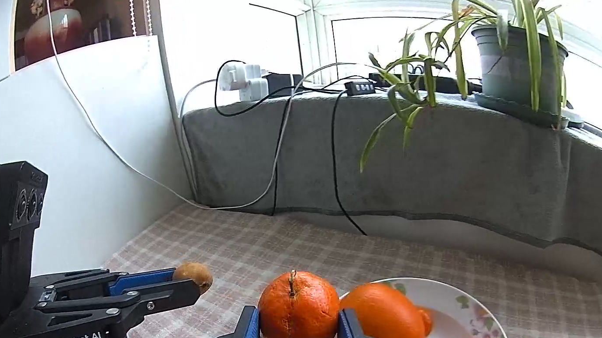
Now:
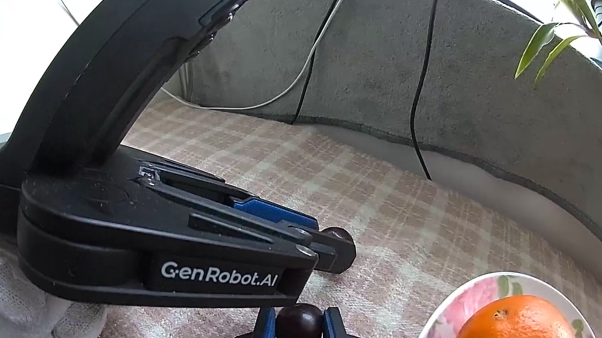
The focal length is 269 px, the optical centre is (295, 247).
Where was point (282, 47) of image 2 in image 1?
[256, 163]
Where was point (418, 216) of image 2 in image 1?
[349, 261]
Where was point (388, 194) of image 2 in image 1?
[331, 251]
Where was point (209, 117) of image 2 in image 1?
[217, 217]
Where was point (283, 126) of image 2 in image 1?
[266, 218]
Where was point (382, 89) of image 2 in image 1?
[322, 182]
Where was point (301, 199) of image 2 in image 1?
[277, 264]
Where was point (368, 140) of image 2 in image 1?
[321, 218]
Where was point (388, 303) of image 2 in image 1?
hidden
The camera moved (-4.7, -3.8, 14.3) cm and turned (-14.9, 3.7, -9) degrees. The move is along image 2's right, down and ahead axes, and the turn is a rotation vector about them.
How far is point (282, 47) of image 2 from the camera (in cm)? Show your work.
Match in image 1: (256, 163)
Lens distortion: too large to triangulate
Depth ≈ 24.0 cm
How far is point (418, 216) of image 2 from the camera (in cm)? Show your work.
Match in image 1: (349, 261)
Lens distortion: too large to triangulate
Depth ≈ 19.7 cm
